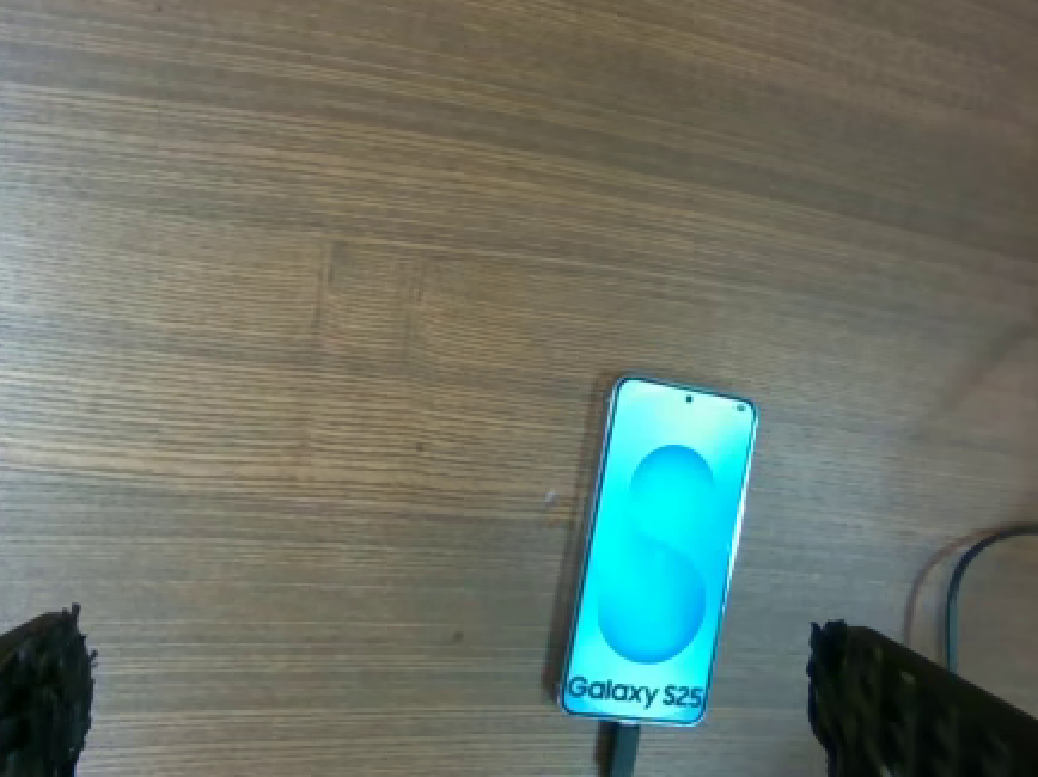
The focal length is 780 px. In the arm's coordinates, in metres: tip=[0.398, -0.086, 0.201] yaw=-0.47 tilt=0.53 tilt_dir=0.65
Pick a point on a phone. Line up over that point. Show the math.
Phone: pixel (668, 498)
Spot straight below the gripper: (323, 482)
Gap right in the picture ≈ 0.145 m
Gap up in the picture ≈ -0.008 m
Picture right, in the arm's axes = (cos(yaw), sin(yaw)) = (cos(-0.47), sin(-0.47)) = (0.892, -0.453)
Picture up, in the arm's axes = (-sin(yaw), cos(yaw)) = (0.453, 0.892)
Move = gap right × picture right + gap up × picture up = 0.145 × (0.892, -0.453) + (-0.008) × (0.453, 0.892) = (0.126, -0.073) m
Goal = tip + move = (0.398, -0.086) + (0.126, -0.073) = (0.524, -0.159) m
Length of the move = √(0.126² + (-0.073)²) = 0.146 m
Lined up already (within 0.02 m)? 0.146 ≥ 0.02, so no
